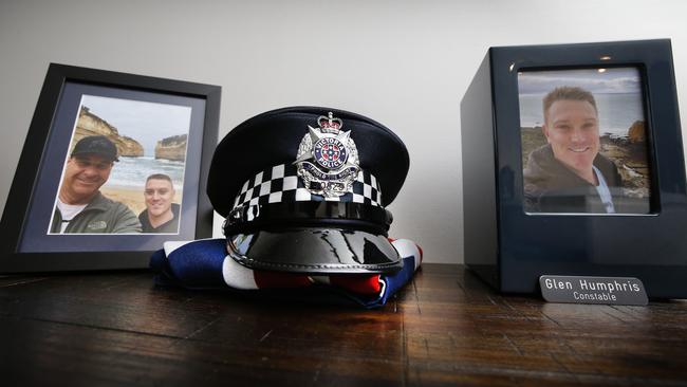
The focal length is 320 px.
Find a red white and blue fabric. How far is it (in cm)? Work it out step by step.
Position in the image: (239, 277)
Edge pixels: (150, 264), (406, 281)
Span in pixels = √((406 - 150)² + (281 - 264)²) = 257 px
Actual span ≈ 27.7 cm
Depth = focal length × actual span / span in pixels = 320 × 27.7 / 257 = 34.5 cm
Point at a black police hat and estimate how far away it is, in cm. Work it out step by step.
Position in the image: (309, 191)
Edge pixels: (209, 181), (391, 200)
Span in pixels = √((391 - 209)² + (200 - 181)²) = 183 px
Actual span ≈ 21.0 cm
Depth = focal length × actual span / span in pixels = 320 × 21.0 / 183 = 36.7 cm
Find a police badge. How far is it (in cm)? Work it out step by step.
Position in the image: (328, 159)
Edge pixels: (326, 116), (330, 197)
Span in pixels = √((330 - 326)² + (197 - 116)²) = 81 px
Actual span ≈ 9.1 cm
Depth = focal length × actual span / span in pixels = 320 × 9.1 / 81 = 36.0 cm
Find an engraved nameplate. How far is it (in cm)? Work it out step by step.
Position in the image: (593, 290)
Edge pixels: (539, 284), (646, 293)
Span in pixels = √((646 - 539)² + (293 - 284)²) = 107 px
Actual span ≈ 11.2 cm
Depth = focal length × actual span / span in pixels = 320 × 11.2 / 107 = 33.5 cm
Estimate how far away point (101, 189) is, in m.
0.486
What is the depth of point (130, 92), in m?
0.525
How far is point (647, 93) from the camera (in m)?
0.364
